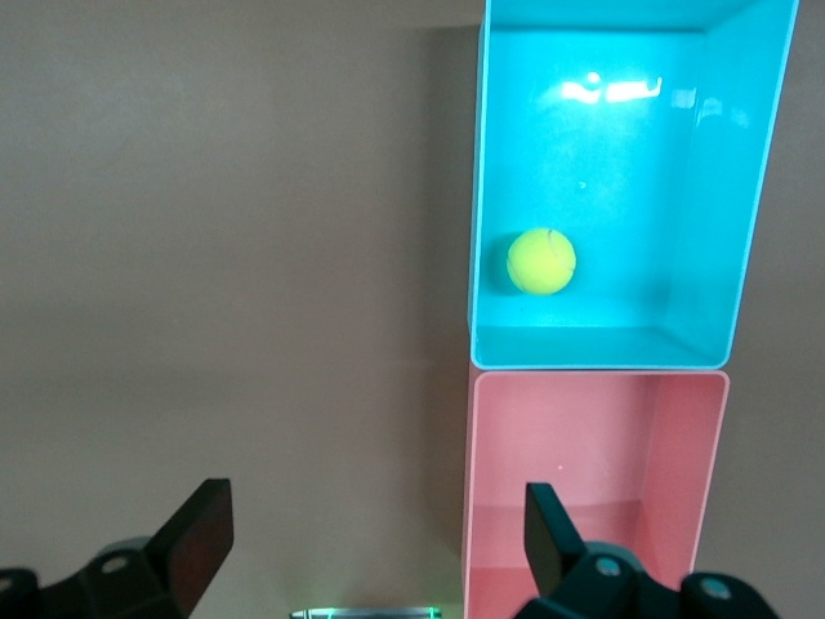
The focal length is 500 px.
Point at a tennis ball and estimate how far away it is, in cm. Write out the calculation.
Position in the image: (539, 257)
Edge pixels: (507, 261), (575, 261)
Size in the image = 575 - 507 = 68 px
Physical size ~ 6.5 cm
Distance = focal length * physical size / size in the image = 500 * 6.5 / 68 = 47.8 cm
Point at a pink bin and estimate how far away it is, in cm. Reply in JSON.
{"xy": [623, 441], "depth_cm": 58.9}
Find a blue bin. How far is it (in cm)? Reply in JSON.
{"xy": [625, 115], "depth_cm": 49.5}
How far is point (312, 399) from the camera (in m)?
0.567
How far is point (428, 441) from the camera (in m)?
0.586
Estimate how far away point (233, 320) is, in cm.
53.9
